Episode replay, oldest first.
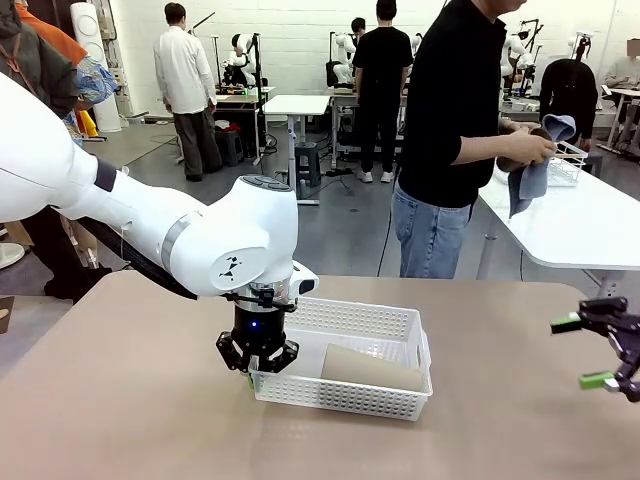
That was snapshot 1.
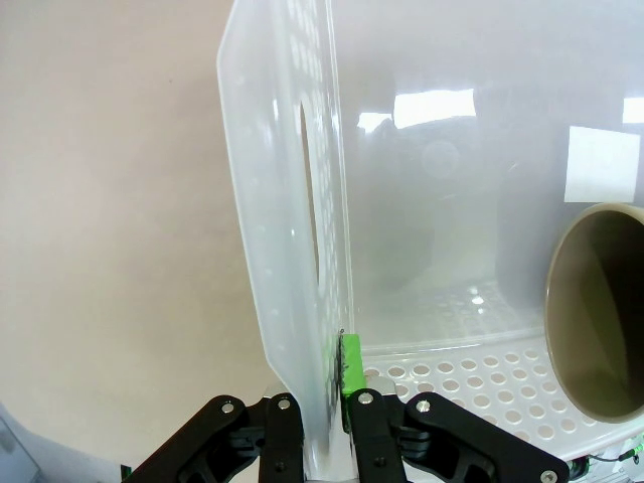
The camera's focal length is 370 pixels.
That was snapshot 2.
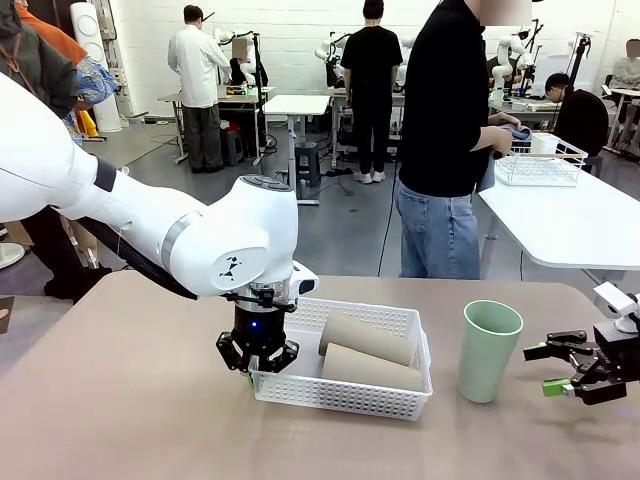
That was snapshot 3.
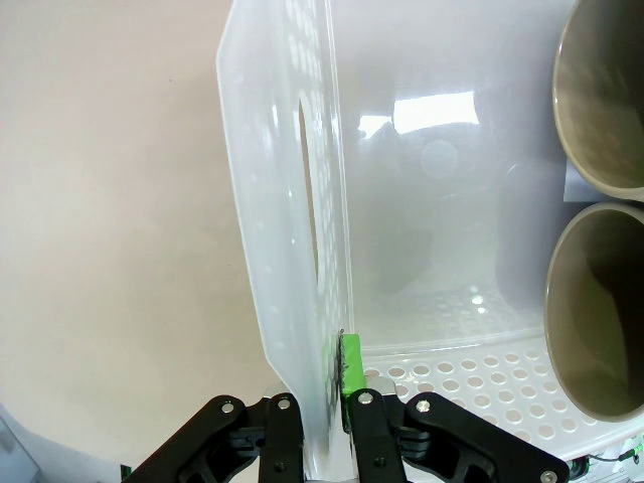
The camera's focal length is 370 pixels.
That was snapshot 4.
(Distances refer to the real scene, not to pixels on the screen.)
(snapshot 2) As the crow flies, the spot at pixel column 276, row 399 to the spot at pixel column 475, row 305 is 14 centimetres.
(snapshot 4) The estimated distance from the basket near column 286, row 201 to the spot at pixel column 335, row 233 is 9 centimetres.
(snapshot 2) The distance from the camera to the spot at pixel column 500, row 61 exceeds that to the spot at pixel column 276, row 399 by 4 centimetres.
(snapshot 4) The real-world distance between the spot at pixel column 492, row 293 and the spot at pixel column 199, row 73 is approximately 18 centimetres.
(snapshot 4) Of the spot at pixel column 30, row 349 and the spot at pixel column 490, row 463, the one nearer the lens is the spot at pixel column 490, row 463.
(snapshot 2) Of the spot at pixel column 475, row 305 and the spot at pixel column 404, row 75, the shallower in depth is the spot at pixel column 404, row 75.
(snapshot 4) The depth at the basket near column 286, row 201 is 8 centimetres.
